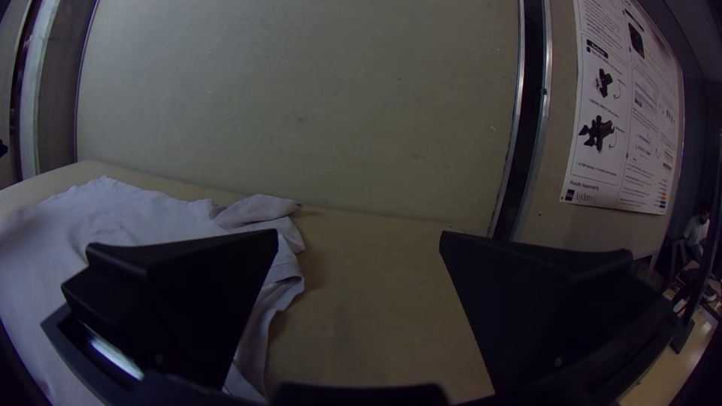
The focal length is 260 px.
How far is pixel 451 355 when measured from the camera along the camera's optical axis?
0.649 feet

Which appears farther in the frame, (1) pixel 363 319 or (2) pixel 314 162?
(2) pixel 314 162

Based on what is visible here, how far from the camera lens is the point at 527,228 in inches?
22.79

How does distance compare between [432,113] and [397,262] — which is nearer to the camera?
[397,262]

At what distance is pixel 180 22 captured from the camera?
49.0cm

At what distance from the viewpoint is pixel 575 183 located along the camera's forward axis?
0.55 meters

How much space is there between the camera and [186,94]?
1.739ft

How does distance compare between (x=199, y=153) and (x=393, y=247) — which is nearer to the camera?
(x=393, y=247)

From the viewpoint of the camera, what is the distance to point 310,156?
560mm

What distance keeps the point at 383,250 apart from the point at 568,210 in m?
0.60

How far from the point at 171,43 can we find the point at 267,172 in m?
0.47

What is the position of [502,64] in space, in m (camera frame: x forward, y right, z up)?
(0.516, 0.345, 0.259)

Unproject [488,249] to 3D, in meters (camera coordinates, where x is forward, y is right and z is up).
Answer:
(0.072, 0.041, -0.025)

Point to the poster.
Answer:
(609, 161)

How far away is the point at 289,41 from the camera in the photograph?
51.3 centimetres

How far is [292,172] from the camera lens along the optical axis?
1.859 feet

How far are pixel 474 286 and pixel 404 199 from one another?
0.51 m

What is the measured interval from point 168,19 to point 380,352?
872 mm
